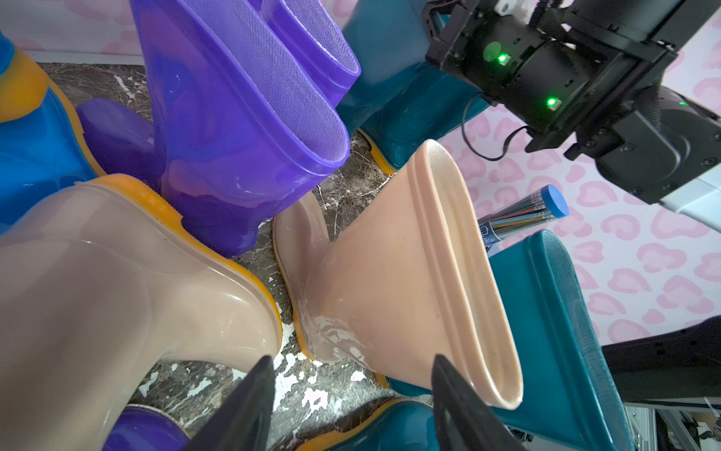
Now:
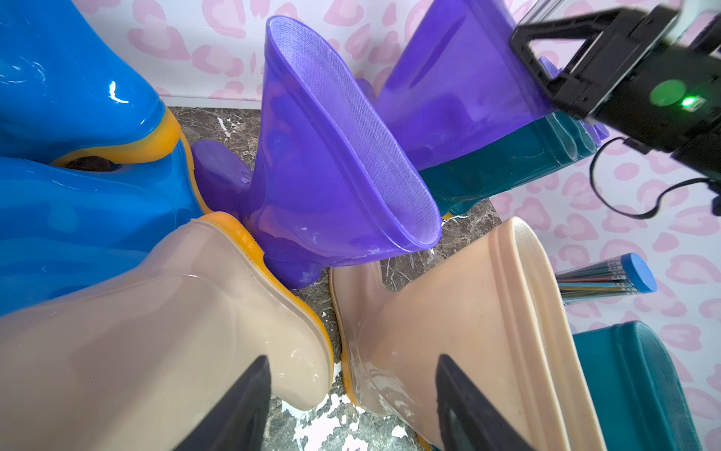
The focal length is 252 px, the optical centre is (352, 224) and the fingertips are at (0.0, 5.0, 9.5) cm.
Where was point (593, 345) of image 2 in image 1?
[510, 255]
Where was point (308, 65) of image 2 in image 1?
out of view
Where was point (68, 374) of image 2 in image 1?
out of view
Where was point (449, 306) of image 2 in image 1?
[378, 238]
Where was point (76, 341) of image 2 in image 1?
out of view
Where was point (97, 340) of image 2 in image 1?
out of view
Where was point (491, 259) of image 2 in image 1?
[409, 182]
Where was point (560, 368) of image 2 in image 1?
[474, 273]
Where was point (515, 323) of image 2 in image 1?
[430, 237]
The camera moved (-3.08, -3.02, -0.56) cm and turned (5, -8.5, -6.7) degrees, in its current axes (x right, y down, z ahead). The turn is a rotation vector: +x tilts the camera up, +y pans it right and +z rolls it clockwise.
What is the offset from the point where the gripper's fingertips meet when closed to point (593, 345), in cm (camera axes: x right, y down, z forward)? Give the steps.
Match in image 1: (510, 255)
Lens distortion: small, but non-square pixels can throw off triangulation
Depth by eye ≈ 22.9 cm
Right of the camera ≈ 22.0 cm
Down from the camera ≈ 10.3 cm
Offset = (right, down, depth) − fingertips = (22.0, 10.3, 22.9) − (0.0, 5.0, 9.5) = (22.0, 5.3, 13.4) cm
Between the fingers? no
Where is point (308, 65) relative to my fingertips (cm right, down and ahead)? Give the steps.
Match in image 1: out of view, so can't triangulate
Depth by eye ≈ 16.0 cm
Right of the camera ≈ -2.8 cm
Down from the camera ≈ -9.5 cm
Offset = (right, down, depth) − fingertips = (-2.8, -9.5, 16.0) − (0.0, 5.0, 9.5) = (-2.8, -14.5, 6.5) cm
Between the fingers? no
